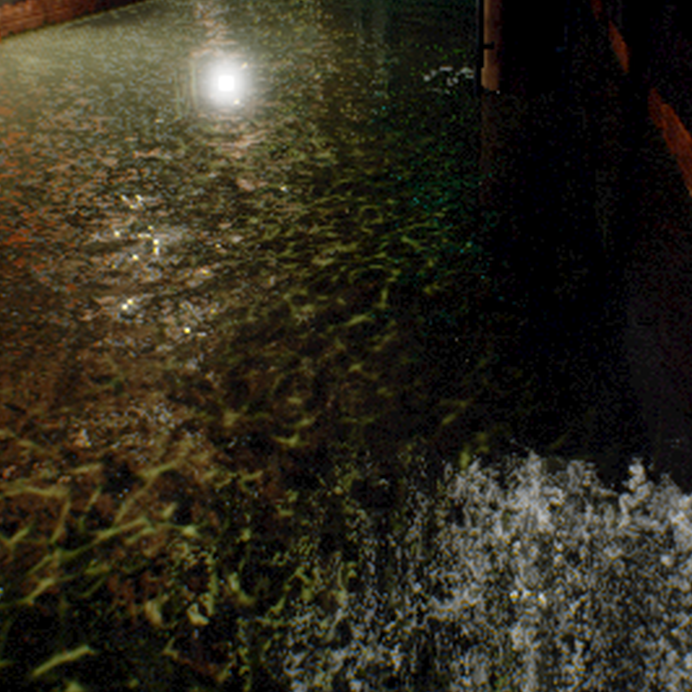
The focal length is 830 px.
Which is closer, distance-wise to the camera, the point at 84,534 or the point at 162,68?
the point at 84,534

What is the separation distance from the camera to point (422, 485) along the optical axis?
9.93 m

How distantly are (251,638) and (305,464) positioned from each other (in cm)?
230

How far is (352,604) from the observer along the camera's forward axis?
860 cm

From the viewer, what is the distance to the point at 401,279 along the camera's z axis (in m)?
14.6

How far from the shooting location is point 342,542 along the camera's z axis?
9.42 metres

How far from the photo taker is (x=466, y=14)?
23430 mm

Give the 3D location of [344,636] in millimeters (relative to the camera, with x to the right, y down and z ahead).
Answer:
(73, 2575, 8298)

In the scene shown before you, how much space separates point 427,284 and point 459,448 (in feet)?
15.4

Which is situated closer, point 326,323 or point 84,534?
point 84,534

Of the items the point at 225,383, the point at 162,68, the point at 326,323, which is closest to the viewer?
the point at 225,383

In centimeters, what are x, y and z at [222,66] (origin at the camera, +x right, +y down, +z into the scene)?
(-380, -891, 2597)

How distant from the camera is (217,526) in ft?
32.3

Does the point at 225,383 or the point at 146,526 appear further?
the point at 225,383

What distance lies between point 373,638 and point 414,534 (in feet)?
16.6

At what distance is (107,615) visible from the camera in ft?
29.4

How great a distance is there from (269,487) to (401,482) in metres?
1.51

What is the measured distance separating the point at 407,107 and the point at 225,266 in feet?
36.2

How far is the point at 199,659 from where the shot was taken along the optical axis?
8422 millimetres

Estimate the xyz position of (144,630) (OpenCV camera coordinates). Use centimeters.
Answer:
(-179, 256, 876)

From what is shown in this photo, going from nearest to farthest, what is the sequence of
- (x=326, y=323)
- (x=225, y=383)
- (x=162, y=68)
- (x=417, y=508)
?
(x=417, y=508)
(x=225, y=383)
(x=326, y=323)
(x=162, y=68)

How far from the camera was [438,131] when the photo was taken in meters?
22.6

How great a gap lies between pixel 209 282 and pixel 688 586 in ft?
32.8
